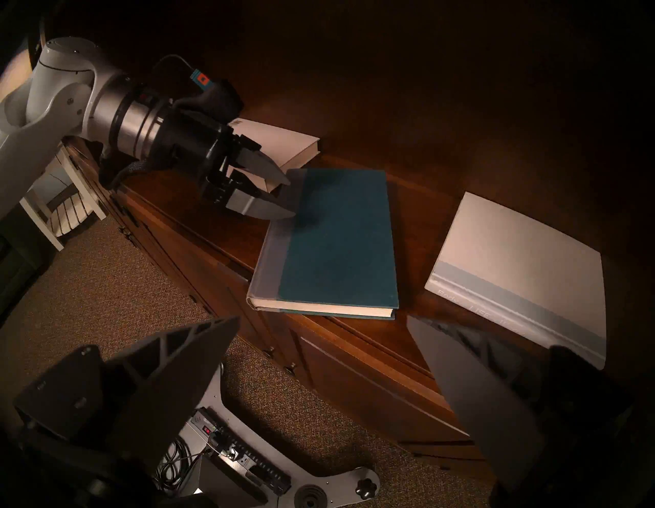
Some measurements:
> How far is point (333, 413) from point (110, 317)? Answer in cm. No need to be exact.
118
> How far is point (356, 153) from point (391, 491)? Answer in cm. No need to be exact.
101
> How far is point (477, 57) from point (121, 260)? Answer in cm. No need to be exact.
178
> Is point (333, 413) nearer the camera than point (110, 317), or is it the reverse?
point (333, 413)
